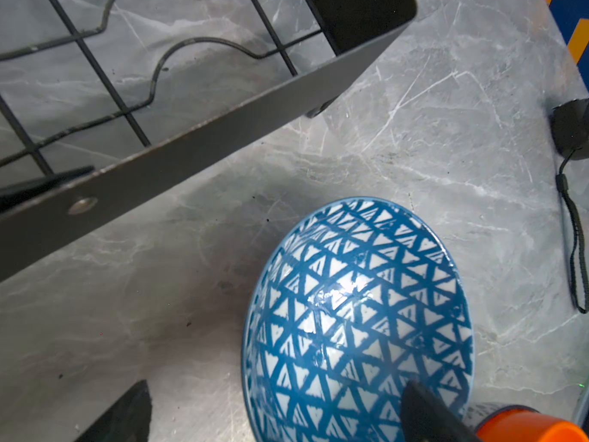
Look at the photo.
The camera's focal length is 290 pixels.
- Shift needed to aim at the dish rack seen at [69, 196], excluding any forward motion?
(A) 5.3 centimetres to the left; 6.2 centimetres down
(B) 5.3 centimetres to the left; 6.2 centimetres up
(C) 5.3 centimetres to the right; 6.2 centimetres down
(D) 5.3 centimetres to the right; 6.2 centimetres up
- (B) 5.3 centimetres to the left; 6.2 centimetres up
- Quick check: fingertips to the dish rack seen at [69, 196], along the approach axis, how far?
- 1.0 centimetres.
